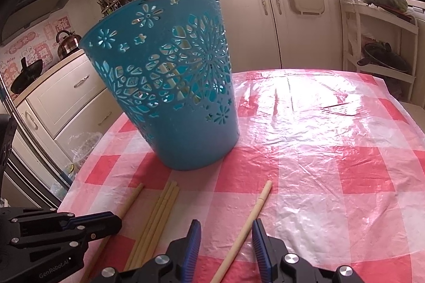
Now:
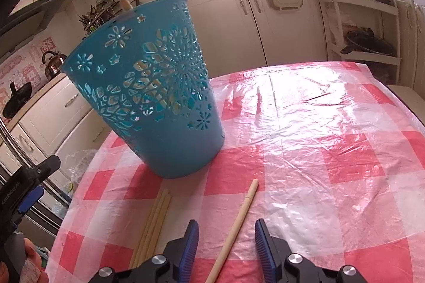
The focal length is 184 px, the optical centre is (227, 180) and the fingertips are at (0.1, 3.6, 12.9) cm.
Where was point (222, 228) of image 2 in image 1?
[231, 227]
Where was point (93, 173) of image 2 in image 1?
[98, 157]
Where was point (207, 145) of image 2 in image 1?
[222, 141]
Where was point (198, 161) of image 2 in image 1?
[210, 156]
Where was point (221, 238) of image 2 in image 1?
[229, 237]
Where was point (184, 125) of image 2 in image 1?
[203, 117]
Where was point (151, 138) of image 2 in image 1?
[167, 127]
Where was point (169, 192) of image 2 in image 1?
[178, 184]
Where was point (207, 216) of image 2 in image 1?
[216, 213]
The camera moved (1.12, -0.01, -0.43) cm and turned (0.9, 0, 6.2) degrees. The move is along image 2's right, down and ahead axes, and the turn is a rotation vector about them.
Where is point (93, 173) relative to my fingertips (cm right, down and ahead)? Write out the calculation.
Match in image 1: (98, 157)
Lens distortion: too large to triangulate
Estimated depth ≈ 25.7 cm
Right of the camera ≈ -23.2 cm
Down from the camera ≈ -1.1 cm
Offset = (right, down, depth) - fingertips = (-23.2, -1.1, 25.7) - (0.1, 3.6, 12.9) = (-23.3, -4.7, 12.8) cm
Between the fingers? no
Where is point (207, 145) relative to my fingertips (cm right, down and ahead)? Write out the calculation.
Match in image 1: (222, 141)
Lens distortion: small
With the camera's turn undone = (222, 141) rotated by (-0.9, 0, -6.2) degrees = (218, 145)
Disparity in x = 218 - 207 = 11 px
Pixels from centre = 218 - 227 = -9 px
Depth = (focal length × move right - pixels from centre × move ahead) / disparity = (184 × 1.12 - (-9) × (-0.43)) / 11 = (206.08 - 3.87) / 11 = 202.21 / 11 = 18.4 cm
Right of the camera = (x - centre x) × depth / focal length = (207 - 227) × 18.4 / 184 = -2.0 cm
Down from the camera = (y - centre y) × depth / focal length = (145 - 180) × 18.4 / 184 = -3.5 cm
Offset = (right, down, depth) - fingertips = (-2.0, -3.5, 18.4) - (0.1, 3.6, 12.9) = (-2.1, -7.1, 5.5) cm
Between the fingers? no
